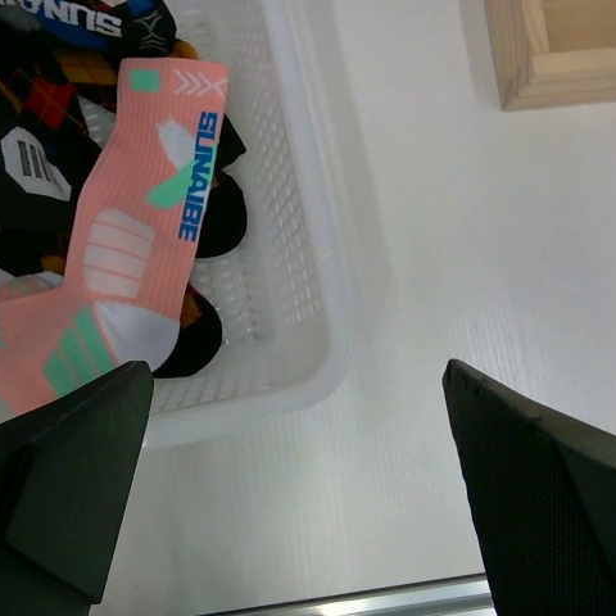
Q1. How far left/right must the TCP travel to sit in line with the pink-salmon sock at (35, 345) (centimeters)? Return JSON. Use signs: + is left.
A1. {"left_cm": 14.8}

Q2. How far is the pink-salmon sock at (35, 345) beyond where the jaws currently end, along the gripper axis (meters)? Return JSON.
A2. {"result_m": 0.086}

